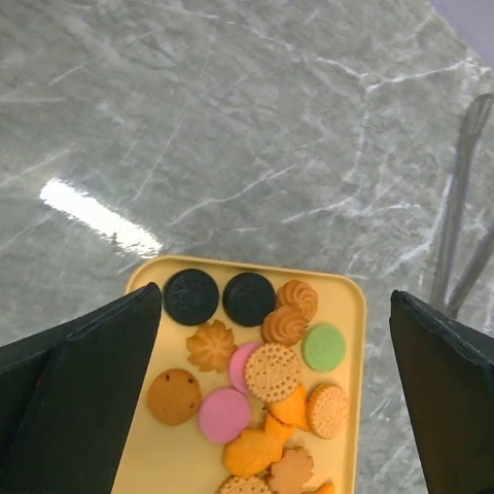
is the yellow tray at [166, 460] on the left or right of the robot's hand in this shot? Answer in JSON. Answer: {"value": "left"}
Straight-line from the fingertips, is the orange cookie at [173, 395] at most 35 cm away? Answer in JSON. Answer: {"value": true}
